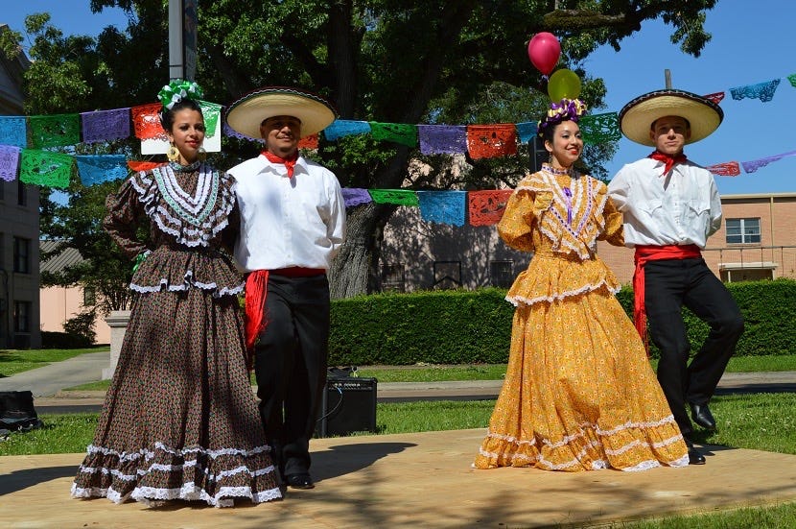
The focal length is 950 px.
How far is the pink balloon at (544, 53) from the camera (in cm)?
664.5
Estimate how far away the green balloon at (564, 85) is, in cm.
612.5
